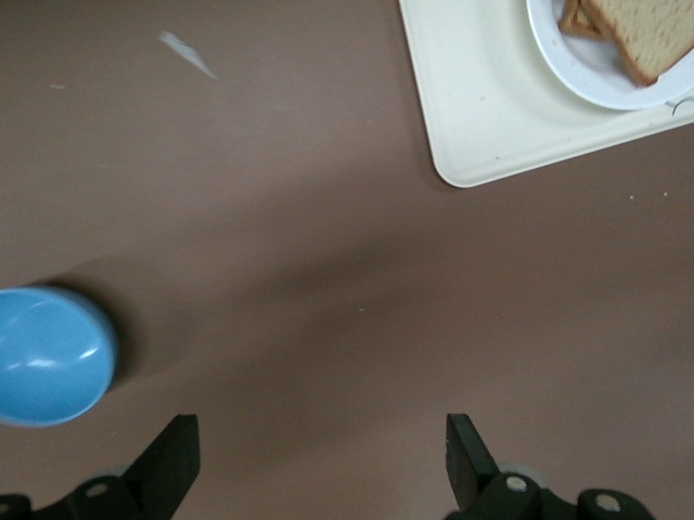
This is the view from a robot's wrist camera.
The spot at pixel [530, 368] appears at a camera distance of 49.6 centimeters.
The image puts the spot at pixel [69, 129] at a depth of 37.3 centimeters.
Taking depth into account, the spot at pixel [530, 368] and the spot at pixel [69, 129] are 54.0 centimeters apart.
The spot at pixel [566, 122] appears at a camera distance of 42.4 centimeters.
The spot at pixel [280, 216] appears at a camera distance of 41.5 centimeters.
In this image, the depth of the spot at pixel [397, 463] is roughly 50.8 centimeters.
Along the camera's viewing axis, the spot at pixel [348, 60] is 38.5 centimeters out.
